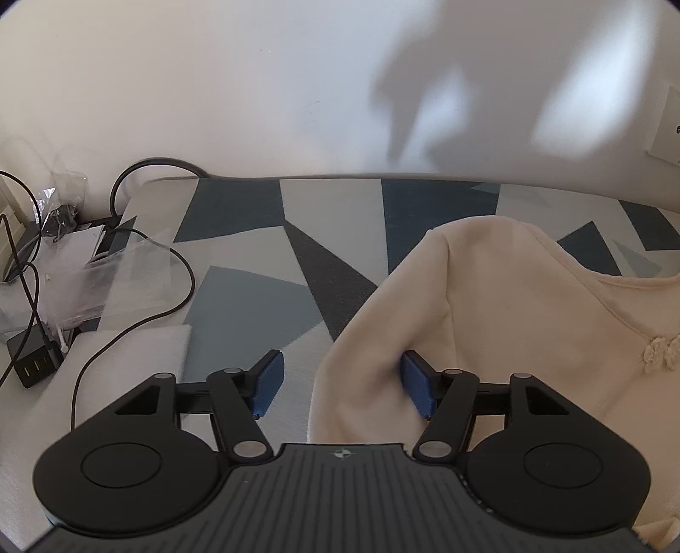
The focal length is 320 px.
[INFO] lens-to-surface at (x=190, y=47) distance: 18.4cm
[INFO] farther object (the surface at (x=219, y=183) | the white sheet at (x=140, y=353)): the surface at (x=219, y=183)
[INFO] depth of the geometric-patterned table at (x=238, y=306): 20.4cm
